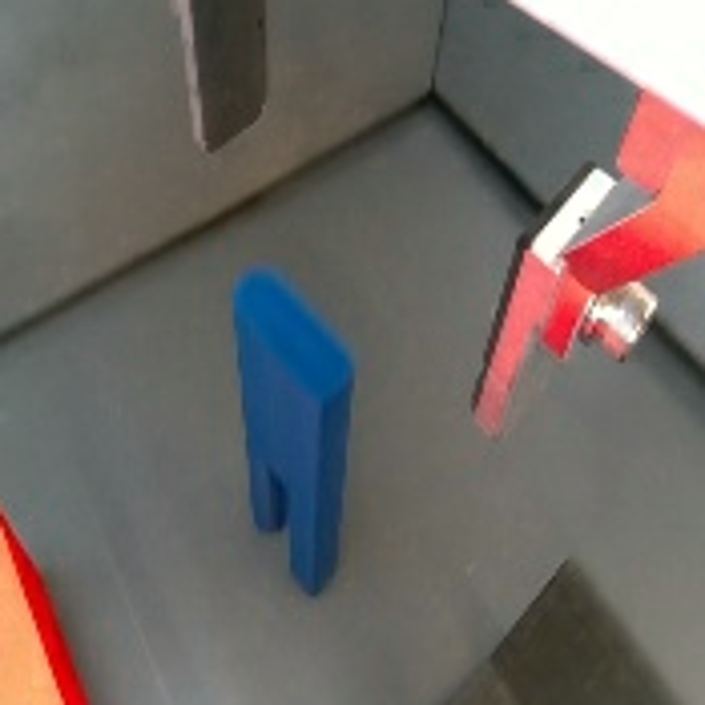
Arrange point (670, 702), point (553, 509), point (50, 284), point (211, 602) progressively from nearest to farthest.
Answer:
point (670, 702), point (211, 602), point (553, 509), point (50, 284)

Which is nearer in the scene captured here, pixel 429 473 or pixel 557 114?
pixel 429 473

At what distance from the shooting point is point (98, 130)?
29.1cm

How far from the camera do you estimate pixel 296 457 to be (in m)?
0.187

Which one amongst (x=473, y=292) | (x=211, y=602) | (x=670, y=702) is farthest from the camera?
(x=473, y=292)

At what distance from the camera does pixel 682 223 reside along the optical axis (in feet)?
0.290

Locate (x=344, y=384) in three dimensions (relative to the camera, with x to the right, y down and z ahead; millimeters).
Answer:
(-2, 6, 166)

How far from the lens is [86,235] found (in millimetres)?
293

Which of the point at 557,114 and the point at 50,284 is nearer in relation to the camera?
the point at 50,284

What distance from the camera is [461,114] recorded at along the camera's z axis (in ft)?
1.216

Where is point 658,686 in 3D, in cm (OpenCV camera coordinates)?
(9.4, 7.7, 19.8)

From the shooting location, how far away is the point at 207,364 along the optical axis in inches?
11.33

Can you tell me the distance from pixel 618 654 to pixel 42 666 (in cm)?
17.5

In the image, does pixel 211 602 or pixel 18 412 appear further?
pixel 18 412

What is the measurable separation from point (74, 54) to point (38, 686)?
21.2 centimetres

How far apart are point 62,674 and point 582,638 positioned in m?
0.166

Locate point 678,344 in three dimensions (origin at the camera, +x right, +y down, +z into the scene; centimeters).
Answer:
(15.1, -0.3, 30.1)

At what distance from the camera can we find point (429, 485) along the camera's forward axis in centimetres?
26.7

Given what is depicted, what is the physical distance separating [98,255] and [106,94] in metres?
0.057

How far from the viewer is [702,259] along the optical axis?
0.971 ft

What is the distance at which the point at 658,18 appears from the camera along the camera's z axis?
0.230 feet

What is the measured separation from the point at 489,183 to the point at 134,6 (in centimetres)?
19.7

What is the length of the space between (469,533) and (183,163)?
0.190 meters
